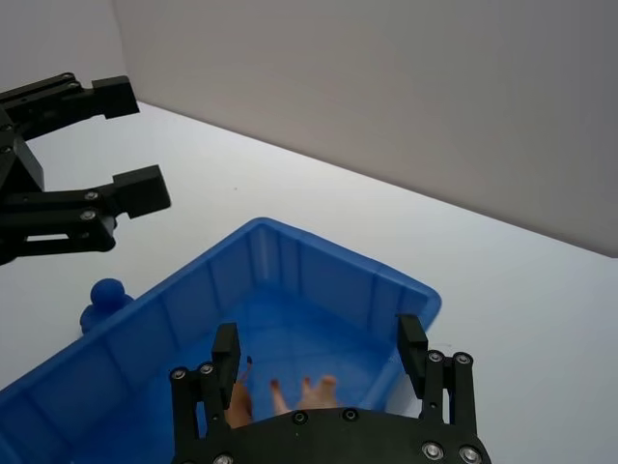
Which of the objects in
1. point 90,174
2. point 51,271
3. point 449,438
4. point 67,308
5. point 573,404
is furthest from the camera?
point 90,174

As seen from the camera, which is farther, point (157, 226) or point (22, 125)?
point (157, 226)

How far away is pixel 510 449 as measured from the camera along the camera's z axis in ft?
0.840

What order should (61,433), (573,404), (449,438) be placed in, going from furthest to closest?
(573,404) > (61,433) > (449,438)

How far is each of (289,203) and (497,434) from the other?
1.095 feet

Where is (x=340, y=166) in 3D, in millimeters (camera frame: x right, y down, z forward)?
(49, -99, 576)

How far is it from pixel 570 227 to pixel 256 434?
0.444 m

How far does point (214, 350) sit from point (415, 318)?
89mm

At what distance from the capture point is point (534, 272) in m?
0.388

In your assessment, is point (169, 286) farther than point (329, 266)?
No

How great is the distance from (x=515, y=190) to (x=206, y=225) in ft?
1.210

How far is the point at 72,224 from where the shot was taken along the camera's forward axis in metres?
0.143

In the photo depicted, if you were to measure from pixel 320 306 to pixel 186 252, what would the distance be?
174 millimetres

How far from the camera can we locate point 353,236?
1.455 ft

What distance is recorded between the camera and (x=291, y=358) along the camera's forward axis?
1.020 feet

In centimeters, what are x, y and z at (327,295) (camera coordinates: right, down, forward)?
(1.8, 5.5, 33.7)

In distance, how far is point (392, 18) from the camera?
0.422 meters

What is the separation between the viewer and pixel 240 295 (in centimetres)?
35.5

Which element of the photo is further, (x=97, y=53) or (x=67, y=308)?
(x=97, y=53)

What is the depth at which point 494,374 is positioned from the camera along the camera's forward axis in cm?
30.2

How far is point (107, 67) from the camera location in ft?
2.413

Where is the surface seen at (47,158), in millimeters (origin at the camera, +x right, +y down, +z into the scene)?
(-422, -121, 612)

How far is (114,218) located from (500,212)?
1.439 feet
